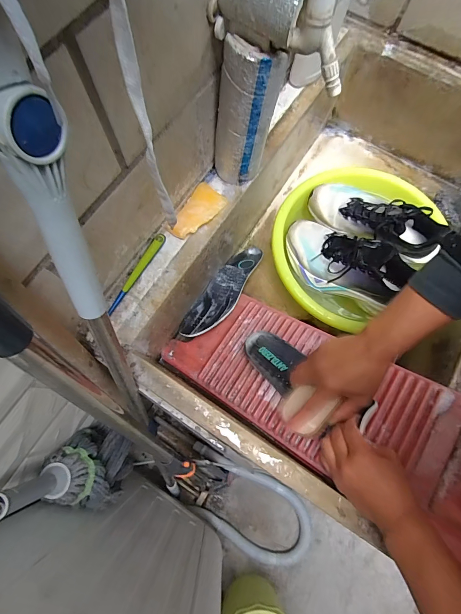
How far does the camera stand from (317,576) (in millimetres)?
1024

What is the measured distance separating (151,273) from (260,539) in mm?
1048

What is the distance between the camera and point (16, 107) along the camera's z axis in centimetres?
14.7

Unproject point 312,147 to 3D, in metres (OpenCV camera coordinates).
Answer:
(0.207, -0.400, 0.781)

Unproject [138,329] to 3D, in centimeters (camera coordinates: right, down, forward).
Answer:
(-13.4, 3.3, 45.7)

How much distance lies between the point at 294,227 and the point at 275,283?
0.432 feet

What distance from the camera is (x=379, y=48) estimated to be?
0.628m

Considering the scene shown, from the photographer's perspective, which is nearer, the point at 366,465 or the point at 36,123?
the point at 36,123

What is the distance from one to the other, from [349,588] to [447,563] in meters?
1.000

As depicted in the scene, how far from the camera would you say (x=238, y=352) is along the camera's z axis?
55.2 cm

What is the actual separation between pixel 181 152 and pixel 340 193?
33.8 cm

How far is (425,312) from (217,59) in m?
0.387

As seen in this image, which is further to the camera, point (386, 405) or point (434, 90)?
point (434, 90)

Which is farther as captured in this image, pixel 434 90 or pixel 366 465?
pixel 434 90

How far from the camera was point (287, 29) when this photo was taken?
0.296 m

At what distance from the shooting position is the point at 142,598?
0.499m

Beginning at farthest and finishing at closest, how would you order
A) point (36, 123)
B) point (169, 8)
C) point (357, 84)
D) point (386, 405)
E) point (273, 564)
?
point (273, 564), point (357, 84), point (386, 405), point (169, 8), point (36, 123)

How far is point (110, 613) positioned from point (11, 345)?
474 mm

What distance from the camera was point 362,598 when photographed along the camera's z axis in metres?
1.001

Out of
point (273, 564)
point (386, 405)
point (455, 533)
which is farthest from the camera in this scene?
point (273, 564)

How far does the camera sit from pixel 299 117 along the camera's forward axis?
57.1 centimetres

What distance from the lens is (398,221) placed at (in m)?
0.545

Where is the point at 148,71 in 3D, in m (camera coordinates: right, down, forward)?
(-0.078, -0.223, 0.295)
